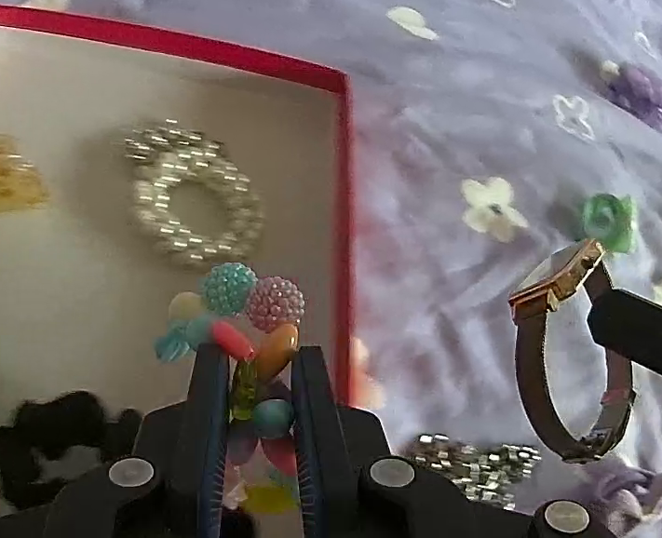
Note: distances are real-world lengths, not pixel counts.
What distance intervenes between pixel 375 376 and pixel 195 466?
6.26 inches

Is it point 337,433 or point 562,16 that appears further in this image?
point 562,16

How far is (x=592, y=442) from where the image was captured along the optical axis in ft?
0.539

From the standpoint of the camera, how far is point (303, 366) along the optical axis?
4.48 inches

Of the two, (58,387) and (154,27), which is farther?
(154,27)

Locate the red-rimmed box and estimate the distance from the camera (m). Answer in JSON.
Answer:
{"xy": [345, 184], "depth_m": 0.255}

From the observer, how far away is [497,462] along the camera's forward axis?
23.3 cm

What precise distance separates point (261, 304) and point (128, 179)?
149 mm

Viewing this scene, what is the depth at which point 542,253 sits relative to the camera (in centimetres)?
30.8

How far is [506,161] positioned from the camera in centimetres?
33.6

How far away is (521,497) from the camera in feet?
0.742

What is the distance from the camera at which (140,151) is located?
252 mm

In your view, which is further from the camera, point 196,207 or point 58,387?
point 196,207

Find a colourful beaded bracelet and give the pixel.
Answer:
[249, 329]

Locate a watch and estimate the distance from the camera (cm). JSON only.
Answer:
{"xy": [566, 353], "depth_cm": 27.9}

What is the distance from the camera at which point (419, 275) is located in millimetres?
275

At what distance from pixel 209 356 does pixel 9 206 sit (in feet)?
0.486

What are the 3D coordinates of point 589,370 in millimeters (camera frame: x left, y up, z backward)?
(-137, -55, -278)

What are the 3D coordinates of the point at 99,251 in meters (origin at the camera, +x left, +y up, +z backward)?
(0.095, 0.006, -0.224)

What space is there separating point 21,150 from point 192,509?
222 millimetres
